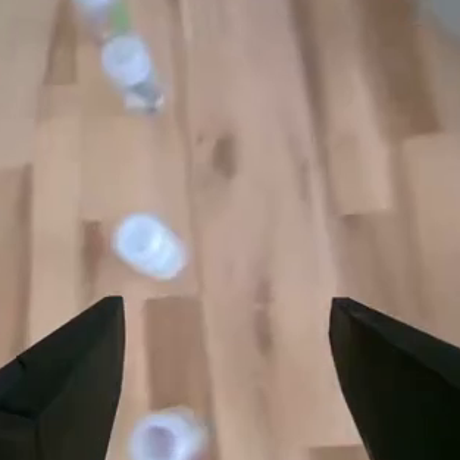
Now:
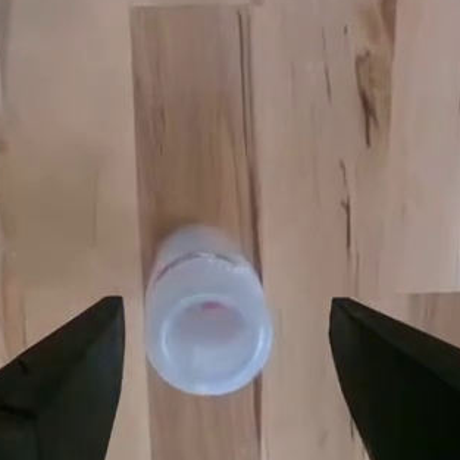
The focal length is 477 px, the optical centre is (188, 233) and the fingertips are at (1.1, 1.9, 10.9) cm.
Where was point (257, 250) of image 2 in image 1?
[211, 418]
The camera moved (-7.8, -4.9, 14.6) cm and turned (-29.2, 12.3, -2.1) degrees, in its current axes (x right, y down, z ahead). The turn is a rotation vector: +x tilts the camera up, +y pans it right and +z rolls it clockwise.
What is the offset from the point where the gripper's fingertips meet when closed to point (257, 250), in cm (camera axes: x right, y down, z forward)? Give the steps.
Match in image 1: (211, 418)
Lens distortion: small
With the camera's turn undone = (211, 418) rotated by (29.2, -12.3, 2.1) degrees = (105, 165)
Disparity in x = 105 - 257 = -152 px
Pixels from centre = 105 - 188 = -83 px
Depth = (focal length * move right - pixels from centre * move ahead) / disparity = (477 * (-7.8) - (-83) * 14.6) / (-152) = (-3720.6 - (-1211.8)) / (-152) = -2508.8 / (-152) = 16.5 cm
Right of the camera = (x - centre x) * depth / focal length = (257 - 188) * 16.5 / 477 = 2.4 cm
Down from the camera = (y - centre y) * depth / focal length = (250 - 233) * 16.5 / 477 = 0.6 cm
From the fingertips = (right, down, depth) - fingertips = (2.4, 0.6, 16.5) - (1.1, 1.9, 10.9) = (1.3, -1.3, 5.6) cm
Is that point where the fingertips would close? no
